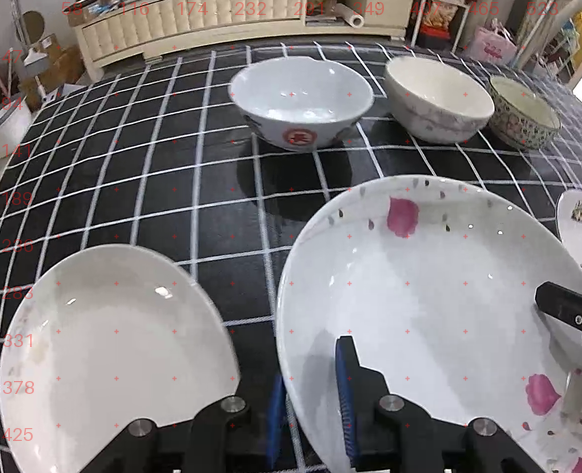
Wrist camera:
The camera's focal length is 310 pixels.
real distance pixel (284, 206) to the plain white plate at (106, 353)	16.1 centimeters.
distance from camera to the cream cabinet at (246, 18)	122.2 centimeters.
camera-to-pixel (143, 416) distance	13.9 centimeters.
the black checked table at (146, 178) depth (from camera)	24.6 centimeters.
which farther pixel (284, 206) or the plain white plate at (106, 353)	Pixel (284, 206).
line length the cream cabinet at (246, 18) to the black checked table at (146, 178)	141.9 centimeters.
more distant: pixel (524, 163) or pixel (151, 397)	Pixel (524, 163).
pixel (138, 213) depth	22.5 centimeters.
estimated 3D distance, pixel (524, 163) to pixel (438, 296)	25.0 centimeters.
